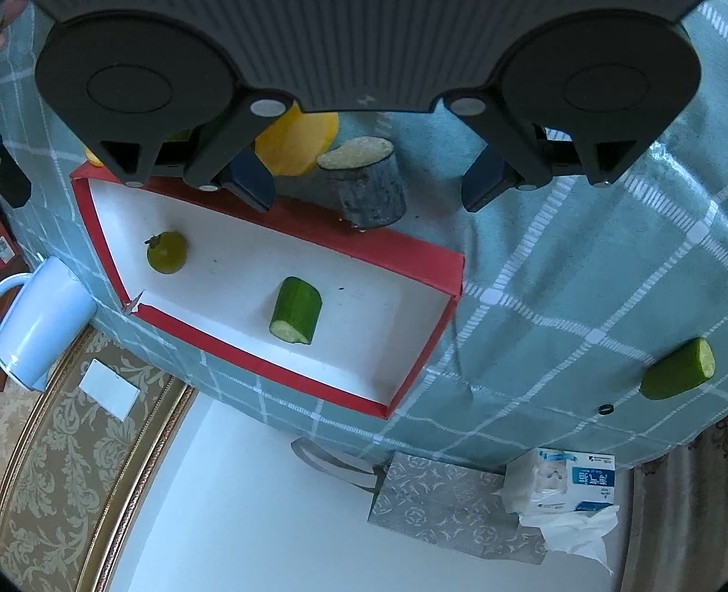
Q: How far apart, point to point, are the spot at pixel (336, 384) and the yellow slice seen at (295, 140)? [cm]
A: 23.6
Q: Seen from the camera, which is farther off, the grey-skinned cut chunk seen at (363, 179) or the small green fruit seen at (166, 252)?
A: small green fruit
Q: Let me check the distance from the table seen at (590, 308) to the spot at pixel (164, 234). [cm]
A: 31.8
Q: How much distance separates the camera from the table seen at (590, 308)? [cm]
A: 18.4
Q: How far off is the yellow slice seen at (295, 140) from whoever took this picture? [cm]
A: 14.4
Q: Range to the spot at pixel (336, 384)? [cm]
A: 31.8
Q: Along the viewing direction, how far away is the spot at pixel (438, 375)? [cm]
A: 28.6
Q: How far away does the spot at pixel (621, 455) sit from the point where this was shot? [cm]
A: 31.3
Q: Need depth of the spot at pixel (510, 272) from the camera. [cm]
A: 18.7
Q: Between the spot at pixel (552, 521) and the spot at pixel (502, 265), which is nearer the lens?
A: spot at pixel (502, 265)
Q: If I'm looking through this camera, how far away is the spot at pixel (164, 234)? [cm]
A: 24.1
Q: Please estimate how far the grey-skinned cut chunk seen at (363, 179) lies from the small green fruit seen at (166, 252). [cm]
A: 18.8
